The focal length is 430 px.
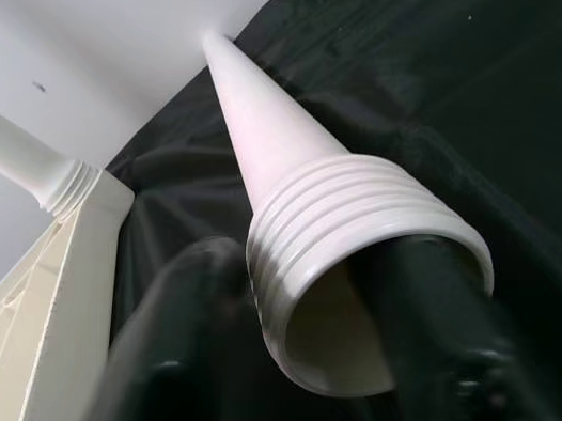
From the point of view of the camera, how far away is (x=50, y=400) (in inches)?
7.04

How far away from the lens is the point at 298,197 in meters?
0.09

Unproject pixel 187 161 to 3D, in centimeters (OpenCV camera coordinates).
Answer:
(-6.8, -3.5, 31.0)

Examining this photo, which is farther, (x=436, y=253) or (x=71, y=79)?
(x=71, y=79)

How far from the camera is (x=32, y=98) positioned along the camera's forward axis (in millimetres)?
415

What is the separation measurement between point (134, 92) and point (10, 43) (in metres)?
0.12

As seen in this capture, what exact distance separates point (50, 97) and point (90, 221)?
0.19 metres

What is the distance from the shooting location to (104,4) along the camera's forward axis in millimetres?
381

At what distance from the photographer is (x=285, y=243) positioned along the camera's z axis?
84 mm

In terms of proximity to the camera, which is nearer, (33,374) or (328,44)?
(33,374)

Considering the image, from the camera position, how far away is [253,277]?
9.0 centimetres

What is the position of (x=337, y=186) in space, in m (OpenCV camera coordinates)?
(0.011, -0.005, 0.086)

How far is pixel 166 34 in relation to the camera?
15.73 inches

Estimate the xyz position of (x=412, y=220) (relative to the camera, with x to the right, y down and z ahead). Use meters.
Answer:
(0.022, 0.002, 0.072)

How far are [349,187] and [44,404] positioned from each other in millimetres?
165

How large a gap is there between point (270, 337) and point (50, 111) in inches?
16.90

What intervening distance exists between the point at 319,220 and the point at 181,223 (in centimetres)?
20.0

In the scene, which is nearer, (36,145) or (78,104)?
(36,145)

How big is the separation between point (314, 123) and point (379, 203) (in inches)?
4.09

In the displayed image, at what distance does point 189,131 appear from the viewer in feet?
1.13

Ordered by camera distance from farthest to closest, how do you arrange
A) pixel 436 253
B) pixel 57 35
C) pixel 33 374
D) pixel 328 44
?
1. pixel 57 35
2. pixel 328 44
3. pixel 33 374
4. pixel 436 253

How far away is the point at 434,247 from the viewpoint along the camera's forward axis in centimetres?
7.0

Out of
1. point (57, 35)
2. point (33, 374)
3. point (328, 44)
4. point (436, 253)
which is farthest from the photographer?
point (57, 35)
